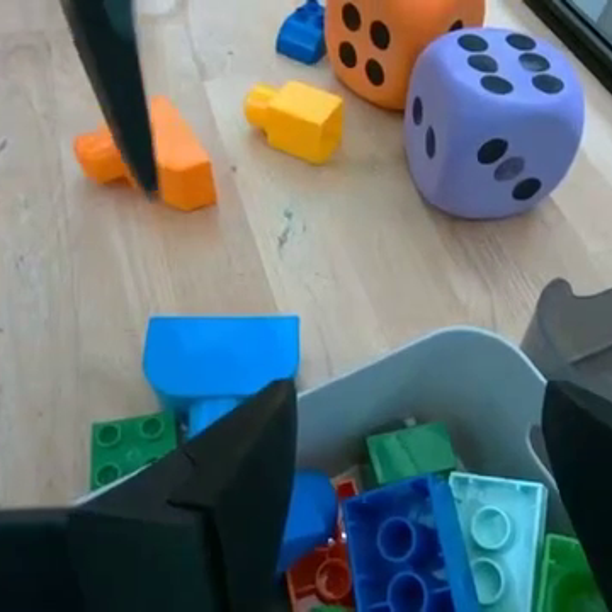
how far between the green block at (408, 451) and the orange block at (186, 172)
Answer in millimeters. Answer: 184 millimeters
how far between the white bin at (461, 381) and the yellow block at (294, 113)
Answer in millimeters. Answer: 196 millimeters
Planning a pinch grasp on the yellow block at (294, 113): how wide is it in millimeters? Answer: 41 millimeters
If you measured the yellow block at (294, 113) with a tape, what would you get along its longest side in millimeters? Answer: 60 millimeters
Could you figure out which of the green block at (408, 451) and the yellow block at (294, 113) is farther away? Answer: the yellow block
